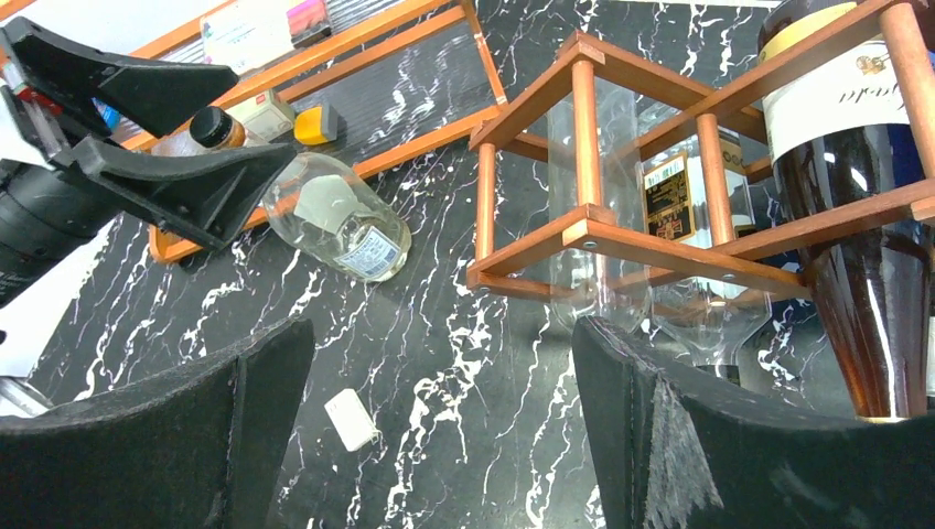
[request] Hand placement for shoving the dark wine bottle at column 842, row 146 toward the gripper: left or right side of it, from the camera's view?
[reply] right
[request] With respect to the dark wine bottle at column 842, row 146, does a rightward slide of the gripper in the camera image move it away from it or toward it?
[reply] toward it
